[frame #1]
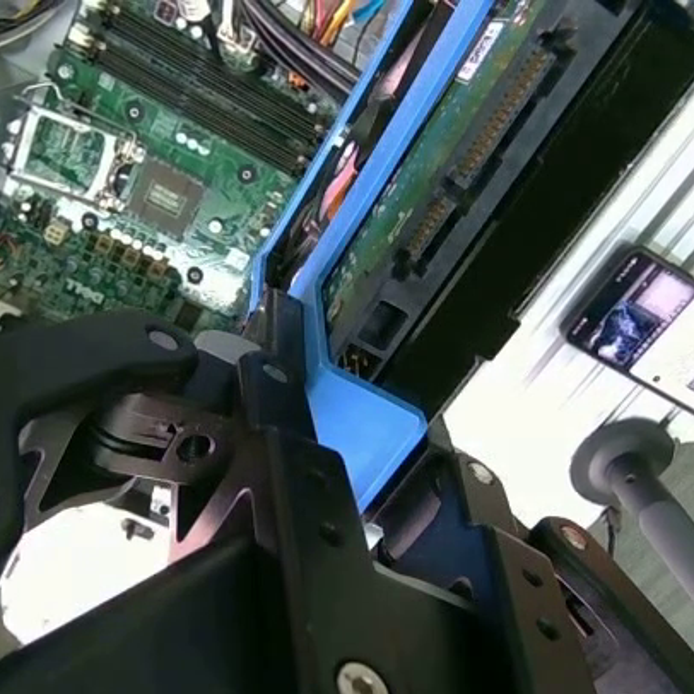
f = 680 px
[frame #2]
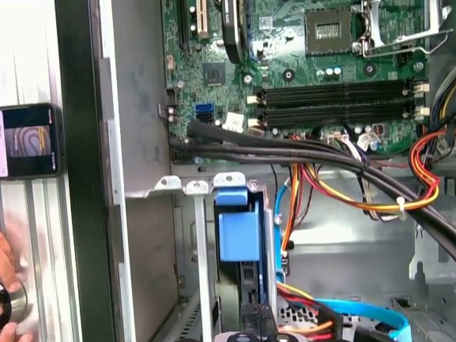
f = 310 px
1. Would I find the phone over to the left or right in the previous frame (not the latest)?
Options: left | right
right
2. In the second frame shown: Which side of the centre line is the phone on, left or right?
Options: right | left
left
